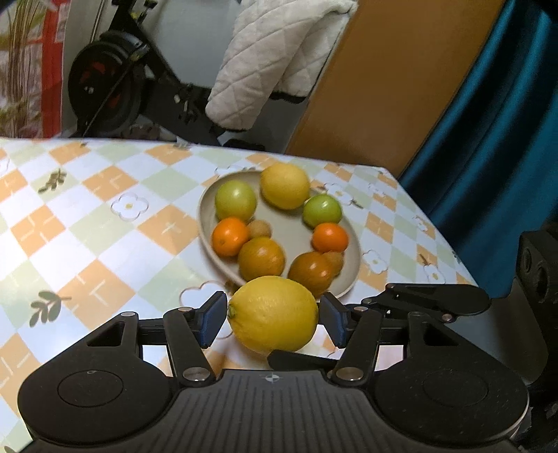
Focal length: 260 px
(1) Which would the camera see as farther away: point x=111, y=97 or point x=157, y=155?
[A] point x=157, y=155 [B] point x=111, y=97
Solution: [B] point x=111, y=97
(2) Can you tell if point x=109, y=180 is closer to the camera than point x=155, y=106?
[A] Yes [B] No
Solution: [A] Yes
(3) distance from camera to point x=224, y=49?
[A] 950 mm [B] 570 mm
Solution: [A] 950 mm
(4) Measure point x=194, y=136 to point x=157, y=155, straight line.
[A] 743 mm [B] 470 mm [C] 297 mm
Solution: [A] 743 mm
(5) Work out how far point x=194, y=136 is from the camera's viewpoint.
[A] 7062 mm [B] 1001 mm [C] 1920 mm [D] 3682 mm
Solution: [B] 1001 mm
(6) the depth at point x=211, y=39?
[A] 917 mm [B] 465 mm [C] 1808 mm [D] 236 mm
Solution: [A] 917 mm
